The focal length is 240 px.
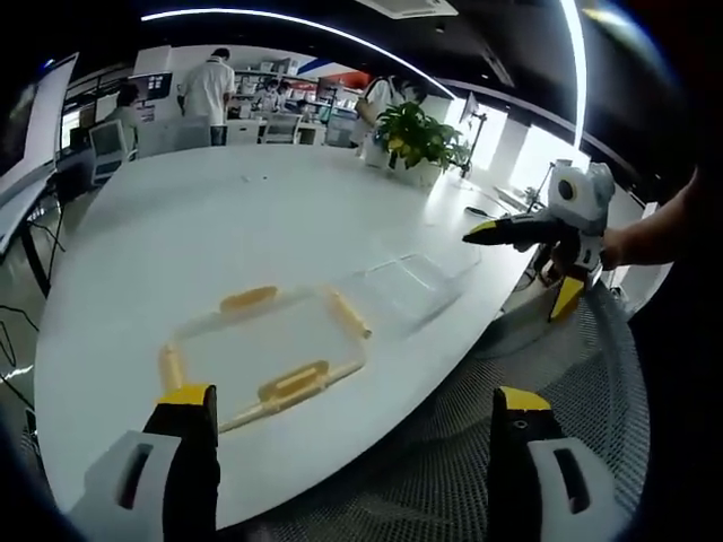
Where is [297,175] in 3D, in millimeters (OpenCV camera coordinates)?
(-175, -300, 633)

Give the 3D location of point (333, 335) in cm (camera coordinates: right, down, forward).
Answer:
(-2.4, 5.7, 23.6)

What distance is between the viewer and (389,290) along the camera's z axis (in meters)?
0.316

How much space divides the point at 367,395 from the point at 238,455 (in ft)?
0.397

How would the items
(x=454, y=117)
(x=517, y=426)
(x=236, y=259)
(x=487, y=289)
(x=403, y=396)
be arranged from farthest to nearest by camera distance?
1. (x=454, y=117)
2. (x=487, y=289)
3. (x=236, y=259)
4. (x=403, y=396)
5. (x=517, y=426)

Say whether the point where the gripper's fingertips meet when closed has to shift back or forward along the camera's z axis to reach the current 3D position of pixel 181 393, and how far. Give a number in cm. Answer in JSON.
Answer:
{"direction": "back", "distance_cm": 5.2}

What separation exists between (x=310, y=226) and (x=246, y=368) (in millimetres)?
279

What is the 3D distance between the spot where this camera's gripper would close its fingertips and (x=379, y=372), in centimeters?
10.1

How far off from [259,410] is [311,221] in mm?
333

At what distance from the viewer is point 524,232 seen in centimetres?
23.0

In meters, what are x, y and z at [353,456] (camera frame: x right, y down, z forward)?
(-0.004, 0.135, 0.146)

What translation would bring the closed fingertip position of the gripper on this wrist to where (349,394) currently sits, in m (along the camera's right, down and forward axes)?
(-0.005, 0.049, 0.065)

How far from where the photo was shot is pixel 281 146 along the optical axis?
39.58 inches

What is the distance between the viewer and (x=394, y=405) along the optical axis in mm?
190

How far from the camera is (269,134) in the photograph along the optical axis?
8.494 feet

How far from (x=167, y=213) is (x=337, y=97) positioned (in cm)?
483.1

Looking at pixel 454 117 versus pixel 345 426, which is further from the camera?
pixel 454 117

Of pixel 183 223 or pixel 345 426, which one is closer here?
pixel 345 426

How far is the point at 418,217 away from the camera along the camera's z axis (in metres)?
0.584

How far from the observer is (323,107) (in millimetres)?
3727

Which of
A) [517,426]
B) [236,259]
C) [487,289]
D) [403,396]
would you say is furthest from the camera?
[487,289]

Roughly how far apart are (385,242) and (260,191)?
307 mm

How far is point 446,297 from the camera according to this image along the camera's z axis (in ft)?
1.113

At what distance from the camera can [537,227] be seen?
22.2cm

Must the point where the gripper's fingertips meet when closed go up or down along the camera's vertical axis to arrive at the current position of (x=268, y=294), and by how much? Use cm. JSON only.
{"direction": "up", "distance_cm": 3.6}

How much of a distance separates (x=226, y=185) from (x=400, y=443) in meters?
0.591

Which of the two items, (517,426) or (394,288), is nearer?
(517,426)
